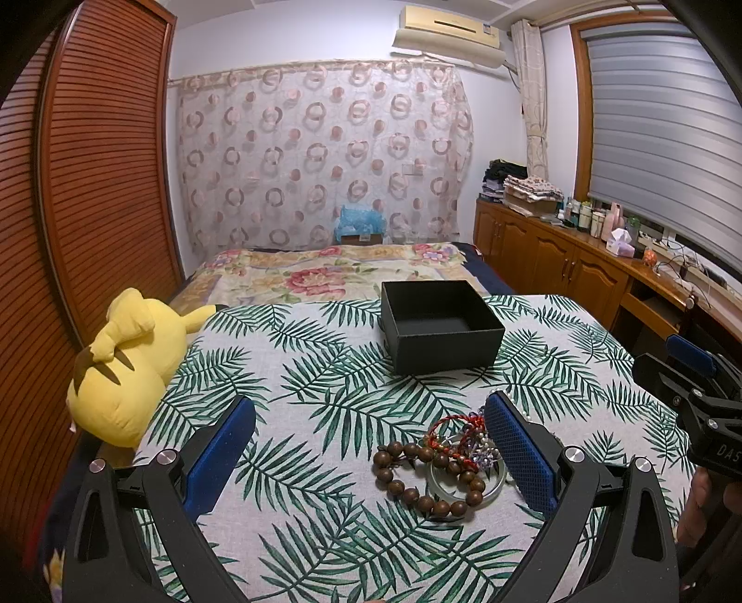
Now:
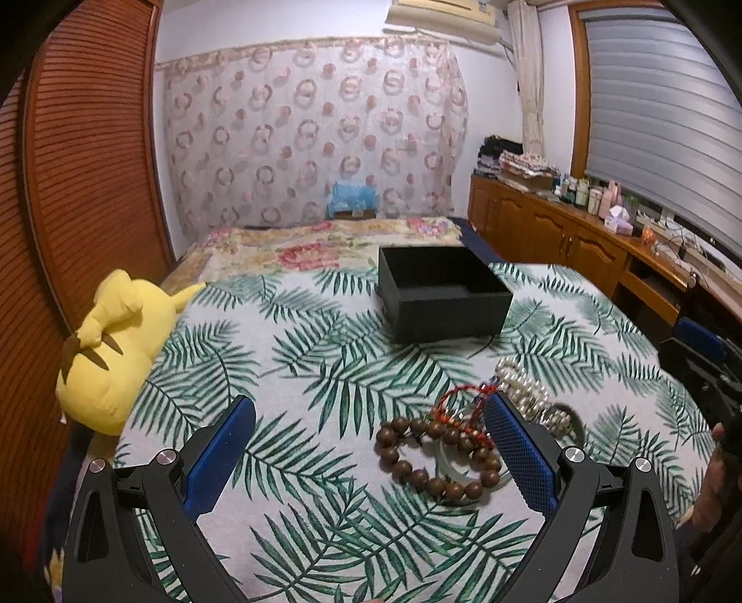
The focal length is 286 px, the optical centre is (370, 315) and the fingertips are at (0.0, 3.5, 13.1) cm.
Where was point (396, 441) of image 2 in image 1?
[391, 463]
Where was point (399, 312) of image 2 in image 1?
[398, 347]
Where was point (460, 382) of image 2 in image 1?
[452, 411]
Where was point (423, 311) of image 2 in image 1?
[420, 345]
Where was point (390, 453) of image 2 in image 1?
[385, 473]
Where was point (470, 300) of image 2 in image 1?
[464, 335]
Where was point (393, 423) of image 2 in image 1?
[389, 447]
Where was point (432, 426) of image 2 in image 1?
[424, 451]
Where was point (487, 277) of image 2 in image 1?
[482, 311]
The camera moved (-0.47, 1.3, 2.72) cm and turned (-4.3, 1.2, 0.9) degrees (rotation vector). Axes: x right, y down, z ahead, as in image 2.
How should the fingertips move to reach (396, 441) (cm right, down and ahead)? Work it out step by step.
Same point in image 1: (391, 463)
Lens distortion: too large to triangulate
Depth ≈ 20.4 cm
Right of the camera ≈ 2.0 cm
Down from the camera ≈ 9.6 cm
From the fingertips = (right, down, depth) − fingertips = (2.0, 9.6, 20.4) − (0.0, 3.5, 13.1) = (2.0, 6.1, 7.3) cm
Between the fingers? no
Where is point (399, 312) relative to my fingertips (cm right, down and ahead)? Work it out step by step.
Same point in image 1: (398, 347)
Lens distortion: small
Without the rotation = (398, 347) rotated by (4.3, -1.2, -0.9) degrees = (392, 325)
Parallax in y = 325 − 312 = 13 px
Pixels from centre = 325 − 315 = 10 px
Depth = (focal length × move down − pixels from centre × move ahead) ÷ parallax = (286 × 1.3 − 10 × 2.72) ÷ 13 = (371.8 − 27.2) ÷ 13 = 344.6 ÷ 13 = 26.5 cm
Right of the camera = (x − centre x) × depth ÷ focal length = (399 − 370) × 26.5 ÷ 286 = 2.7 cm
Down from the camera = (y − centre y) × depth ÷ focal length = (312 − 315) × 26.5 ÷ 286 = -0.3 cm
From the fingertips = (right, down, depth) − fingertips = (2.7, -0.3, 26.5) − (0.0, 3.5, 13.1) = (2.7, -3.8, 13.4) cm
Between the fingers? no
